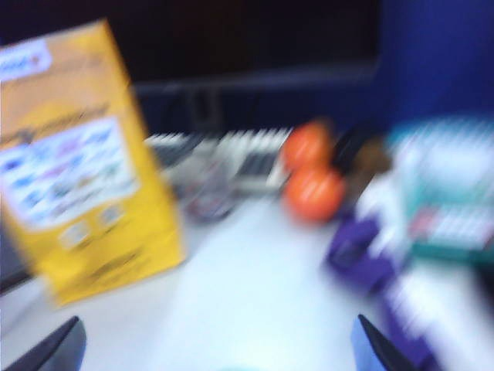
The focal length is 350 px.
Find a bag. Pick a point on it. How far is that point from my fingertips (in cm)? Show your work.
Where the fingertips would meet: at (218, 321), depth ≈ 9.6 cm
Bag: at (77, 162), depth ≈ 34.6 cm
Ahead = object depth - fingertip depth = 34.6 - 9.6 = 25.0 cm
Right of the fingertips ≈ -16.2 cm
Down from the fingertips ≈ -5.8 cm
Total distance = √(ahead² + right² + down²) = √(25.0² + (-16.2)² + (-5.8)²) = 30.3 cm
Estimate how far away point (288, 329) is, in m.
0.354
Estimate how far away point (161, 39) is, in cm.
52.1
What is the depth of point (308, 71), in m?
0.497
